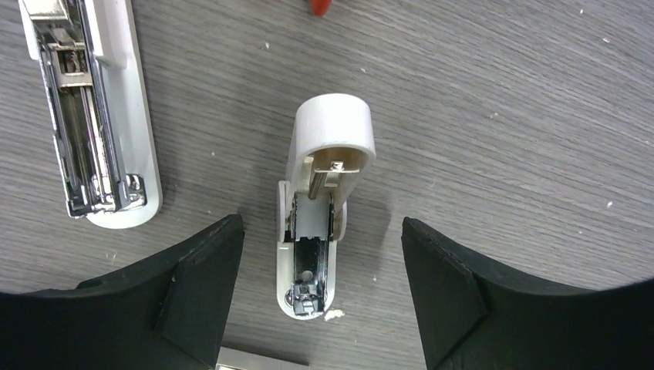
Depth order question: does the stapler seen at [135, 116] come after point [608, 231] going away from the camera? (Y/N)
N
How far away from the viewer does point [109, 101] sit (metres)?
0.118 metres
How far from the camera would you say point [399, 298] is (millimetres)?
173 millimetres
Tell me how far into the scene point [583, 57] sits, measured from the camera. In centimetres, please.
17.6 centimetres
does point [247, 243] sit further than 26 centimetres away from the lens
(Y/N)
N
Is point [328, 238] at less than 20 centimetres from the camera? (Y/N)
Y
